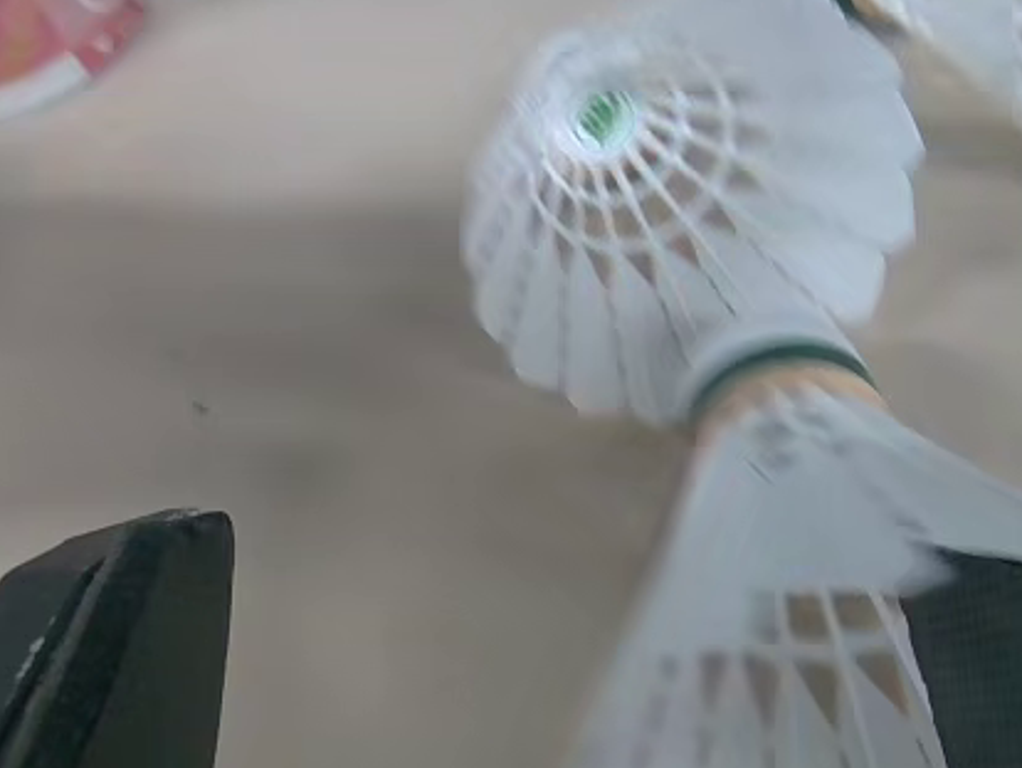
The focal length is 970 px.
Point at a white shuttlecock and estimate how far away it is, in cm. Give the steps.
Pixel: (702, 156)
Edge pixels: (478, 300), (900, 79)
Apparent size = √((900 - 478)² + (300 - 79)²) = 476 px
True size ≈ 7.1 cm
Distance = focal length × true size / apparent size = 970 × 7.1 / 476 = 14.5 cm
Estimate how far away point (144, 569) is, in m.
0.075
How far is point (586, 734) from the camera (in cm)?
12.1
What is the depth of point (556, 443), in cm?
15.1
